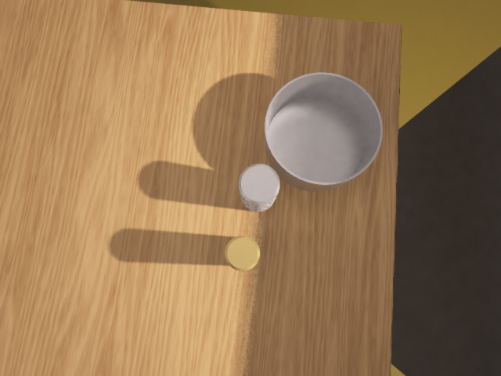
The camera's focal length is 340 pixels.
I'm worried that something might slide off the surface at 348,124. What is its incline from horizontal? 0°.
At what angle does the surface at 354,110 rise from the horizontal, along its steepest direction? 87°.
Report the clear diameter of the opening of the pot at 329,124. 194 mm.
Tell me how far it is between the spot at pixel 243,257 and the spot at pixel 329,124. 330 mm.
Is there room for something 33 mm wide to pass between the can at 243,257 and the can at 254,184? Yes.
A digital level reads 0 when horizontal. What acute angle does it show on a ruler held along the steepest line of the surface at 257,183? 0°.
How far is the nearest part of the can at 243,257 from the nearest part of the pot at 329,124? 125 mm.
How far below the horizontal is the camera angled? 80°.
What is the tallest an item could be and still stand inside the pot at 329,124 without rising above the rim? 87 mm.
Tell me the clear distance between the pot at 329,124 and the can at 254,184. 19 mm.
